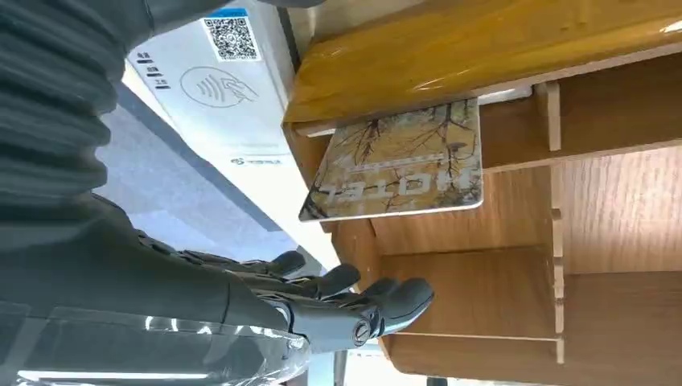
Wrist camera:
How far is the point at x=208, y=197 from where the picture was taken?
(A) 76 inches
(B) 141 inches
Answer:
(A)
Need depth of the point at x=236, y=225 from the camera.
(A) 86 inches
(B) 184 inches
Answer:
(A)
Less than 2.2 inches between the lens and the card @ x=401, y=162?
(A) No
(B) Yes
Answer:
(A)
What's the spatial distance between the point at x=236, y=225 and the point at x=666, y=314?
(A) 86 inches
(B) 39 inches
(C) 18 inches
Answer:
(A)
Measure how much further back the point at x=666, y=314 is relative to the point at x=402, y=27.
(A) 2 inches
(B) 1 inch
Answer:
(B)
